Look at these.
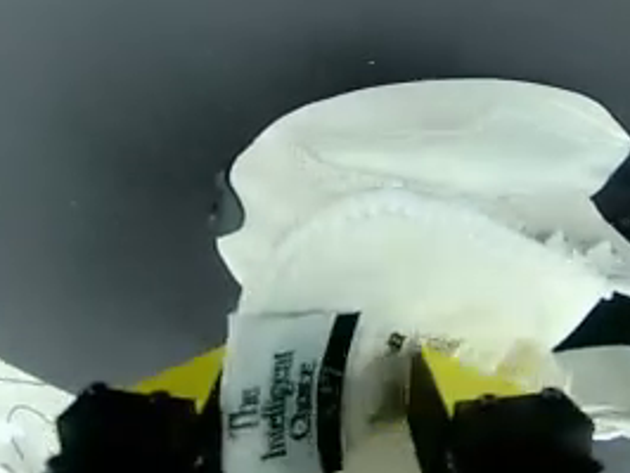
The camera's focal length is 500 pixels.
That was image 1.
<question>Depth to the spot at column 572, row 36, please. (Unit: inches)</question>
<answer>6.5 in</answer>
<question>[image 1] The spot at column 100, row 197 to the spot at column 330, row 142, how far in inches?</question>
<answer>4.6 in</answer>
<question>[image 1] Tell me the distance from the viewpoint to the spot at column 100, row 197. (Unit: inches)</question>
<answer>8.4 in</answer>
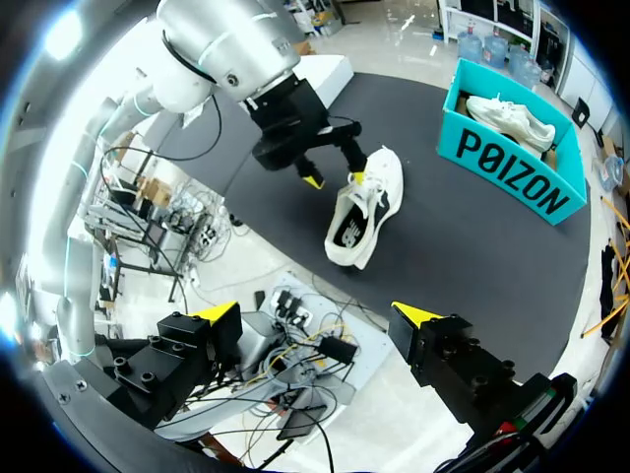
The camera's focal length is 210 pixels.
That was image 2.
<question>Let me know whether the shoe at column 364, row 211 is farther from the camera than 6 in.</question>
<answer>yes</answer>
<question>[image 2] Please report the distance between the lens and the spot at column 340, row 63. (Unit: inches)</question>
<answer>21.2 in</answer>
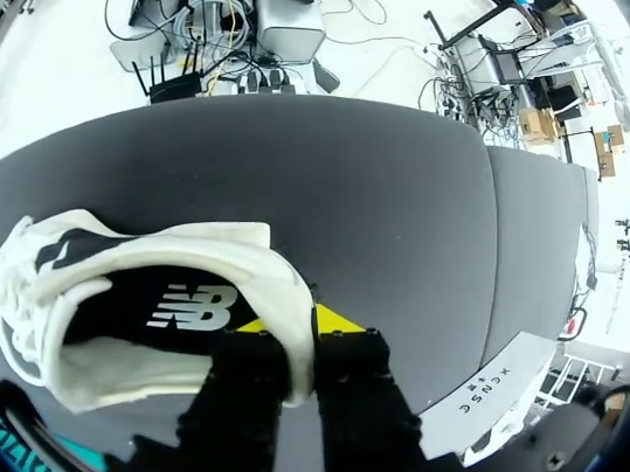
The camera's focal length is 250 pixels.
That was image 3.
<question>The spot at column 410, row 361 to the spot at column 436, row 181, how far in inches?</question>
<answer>7.9 in</answer>
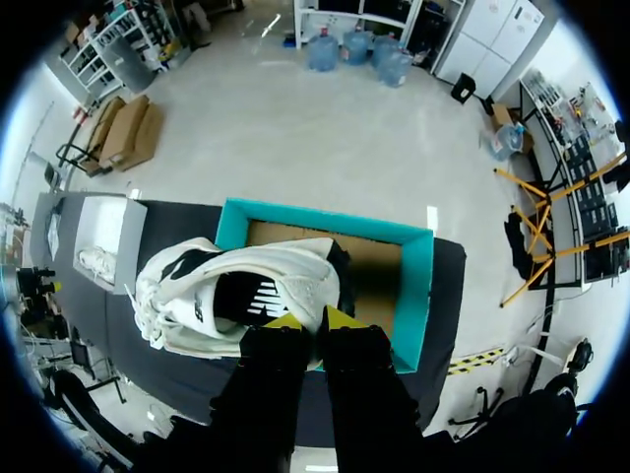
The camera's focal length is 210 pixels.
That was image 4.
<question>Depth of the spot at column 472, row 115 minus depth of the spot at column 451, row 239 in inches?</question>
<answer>12.2 in</answer>
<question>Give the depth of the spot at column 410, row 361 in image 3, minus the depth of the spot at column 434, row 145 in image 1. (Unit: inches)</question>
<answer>3.5 in</answer>
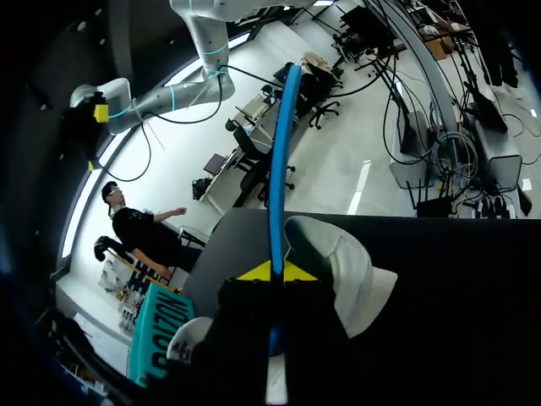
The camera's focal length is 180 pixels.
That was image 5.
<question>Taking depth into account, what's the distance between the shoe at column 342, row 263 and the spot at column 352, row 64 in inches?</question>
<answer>222.7 in</answer>
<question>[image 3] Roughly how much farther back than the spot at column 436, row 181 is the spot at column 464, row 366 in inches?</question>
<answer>2.0 in</answer>
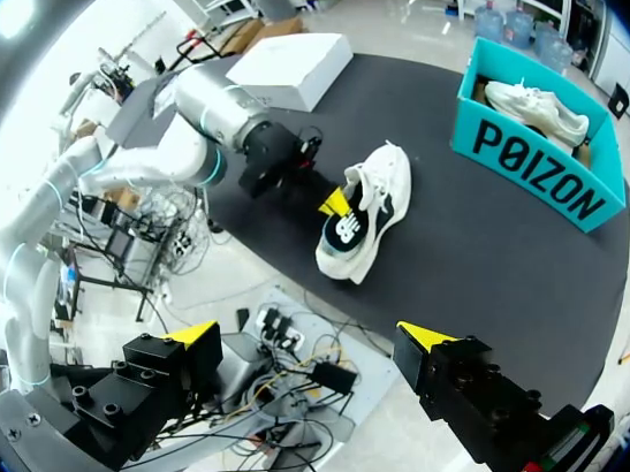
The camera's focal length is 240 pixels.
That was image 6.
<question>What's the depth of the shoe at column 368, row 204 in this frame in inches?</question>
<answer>14.5 in</answer>
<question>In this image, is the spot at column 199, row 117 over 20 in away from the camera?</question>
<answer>no</answer>
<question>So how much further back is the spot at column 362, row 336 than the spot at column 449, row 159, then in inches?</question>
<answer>23.4 in</answer>
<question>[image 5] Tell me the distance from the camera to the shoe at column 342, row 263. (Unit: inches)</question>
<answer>4.6 in</answer>
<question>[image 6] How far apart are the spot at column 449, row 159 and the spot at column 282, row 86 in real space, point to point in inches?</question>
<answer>17.7 in</answer>
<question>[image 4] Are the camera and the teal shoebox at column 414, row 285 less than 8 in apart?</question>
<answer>no</answer>
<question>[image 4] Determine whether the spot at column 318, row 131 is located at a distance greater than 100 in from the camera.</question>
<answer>no</answer>
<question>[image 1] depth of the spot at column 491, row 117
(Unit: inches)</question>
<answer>6.2 in</answer>
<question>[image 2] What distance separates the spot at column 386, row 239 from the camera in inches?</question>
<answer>17.5 in</answer>
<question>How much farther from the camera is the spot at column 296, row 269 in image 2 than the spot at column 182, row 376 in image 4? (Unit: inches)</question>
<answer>34.4 in</answer>
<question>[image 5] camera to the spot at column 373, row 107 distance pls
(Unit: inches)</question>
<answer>70.8 in</answer>
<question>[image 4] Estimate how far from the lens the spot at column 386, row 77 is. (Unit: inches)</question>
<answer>62.2 in</answer>
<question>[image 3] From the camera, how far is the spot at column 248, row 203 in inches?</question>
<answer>7.1 in</answer>
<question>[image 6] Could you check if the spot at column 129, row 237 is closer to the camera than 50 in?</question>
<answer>no</answer>
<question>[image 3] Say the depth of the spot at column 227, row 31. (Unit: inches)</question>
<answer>25.9 in</answer>
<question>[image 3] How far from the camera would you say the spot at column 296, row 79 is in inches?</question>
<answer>31.1 in</answer>
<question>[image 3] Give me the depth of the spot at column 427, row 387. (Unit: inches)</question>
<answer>10.3 in</answer>
